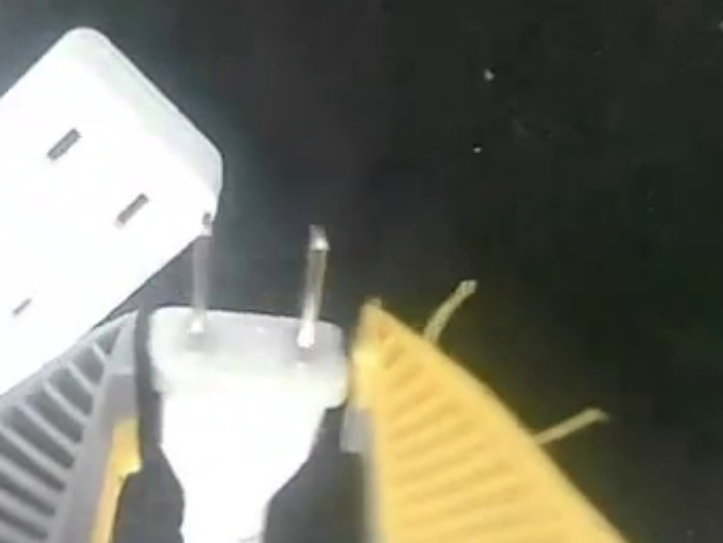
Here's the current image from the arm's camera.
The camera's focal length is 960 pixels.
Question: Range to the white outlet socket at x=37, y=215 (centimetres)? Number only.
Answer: 13.0

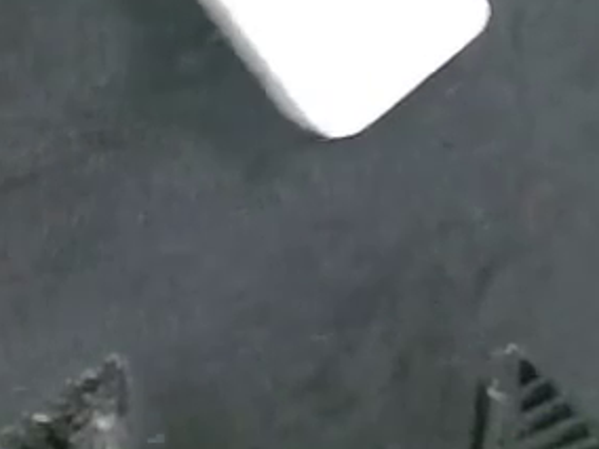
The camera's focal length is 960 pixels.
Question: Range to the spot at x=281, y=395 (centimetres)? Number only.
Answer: 17.3

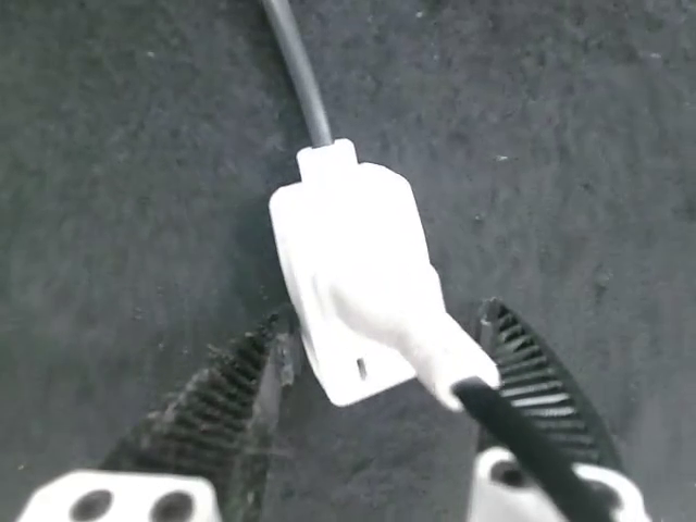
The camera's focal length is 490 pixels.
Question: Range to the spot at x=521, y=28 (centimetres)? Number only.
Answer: 11.1

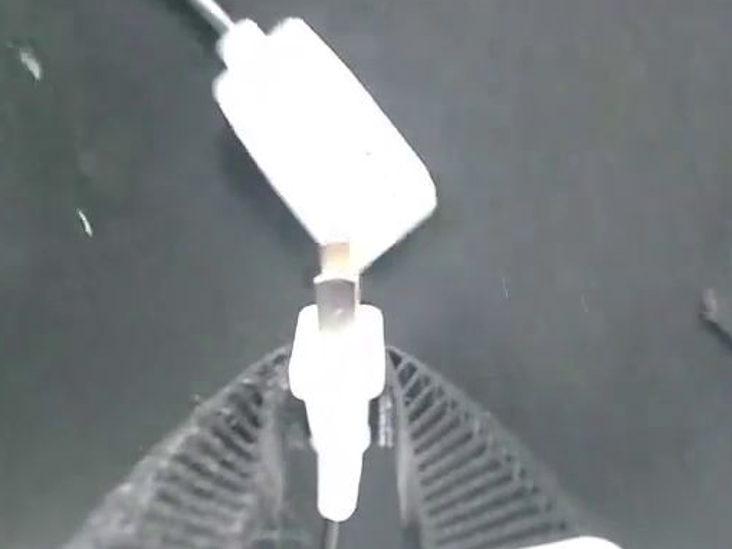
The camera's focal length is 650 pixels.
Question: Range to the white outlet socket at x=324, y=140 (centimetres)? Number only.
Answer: 15.3

